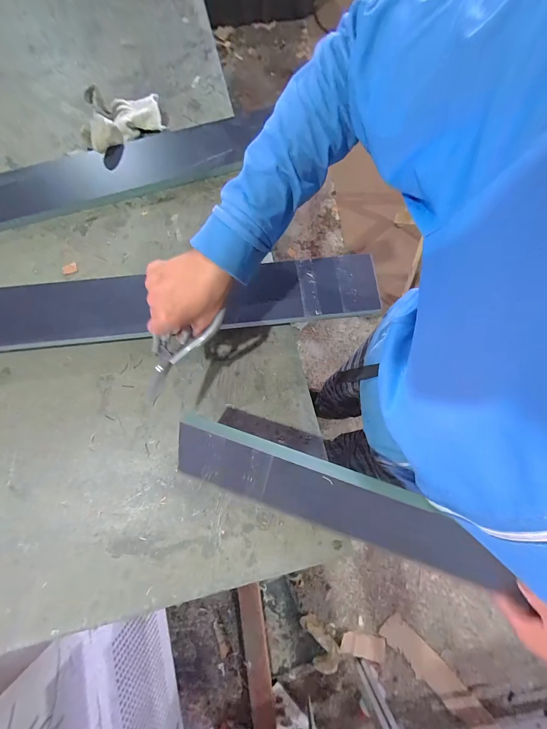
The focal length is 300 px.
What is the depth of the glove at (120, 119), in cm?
50.0
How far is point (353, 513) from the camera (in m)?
0.32
